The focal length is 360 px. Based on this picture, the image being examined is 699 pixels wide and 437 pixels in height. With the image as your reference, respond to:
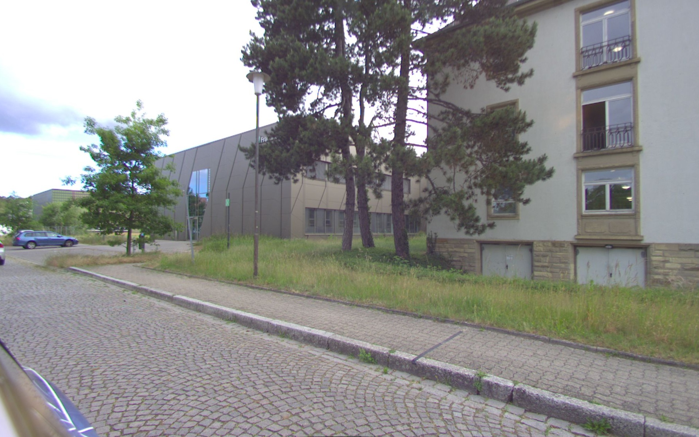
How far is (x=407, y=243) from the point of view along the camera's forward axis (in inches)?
687

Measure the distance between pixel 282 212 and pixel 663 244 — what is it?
22988mm

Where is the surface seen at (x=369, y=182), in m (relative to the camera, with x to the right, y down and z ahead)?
(0.88, -1.16, 12.54)

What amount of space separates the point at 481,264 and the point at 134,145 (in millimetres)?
18189

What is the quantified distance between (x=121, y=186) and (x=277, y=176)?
7.53 meters

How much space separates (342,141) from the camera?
44.9 feet

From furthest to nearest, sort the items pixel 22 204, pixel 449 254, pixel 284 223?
1. pixel 22 204
2. pixel 284 223
3. pixel 449 254

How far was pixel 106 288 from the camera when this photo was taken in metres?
9.95

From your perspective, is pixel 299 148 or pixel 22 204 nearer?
pixel 299 148

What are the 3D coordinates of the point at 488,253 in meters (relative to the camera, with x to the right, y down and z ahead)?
(7.42, 1.81, 18.63)

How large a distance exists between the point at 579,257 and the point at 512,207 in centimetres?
617

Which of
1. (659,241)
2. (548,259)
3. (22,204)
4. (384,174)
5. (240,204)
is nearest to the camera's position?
(384,174)

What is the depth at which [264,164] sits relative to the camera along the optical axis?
51.9 feet

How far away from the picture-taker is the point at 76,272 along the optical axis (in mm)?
13328

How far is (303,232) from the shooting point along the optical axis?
96.0 feet

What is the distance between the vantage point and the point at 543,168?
12.5 m

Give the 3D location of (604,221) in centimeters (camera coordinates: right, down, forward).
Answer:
(1088, 18, 1515)

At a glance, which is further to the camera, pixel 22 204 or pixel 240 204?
pixel 22 204

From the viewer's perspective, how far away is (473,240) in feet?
61.5

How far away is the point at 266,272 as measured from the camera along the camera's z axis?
386 inches

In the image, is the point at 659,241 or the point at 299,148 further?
the point at 659,241

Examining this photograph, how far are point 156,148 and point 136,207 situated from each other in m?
3.00

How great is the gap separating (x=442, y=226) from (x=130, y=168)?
53.2 ft
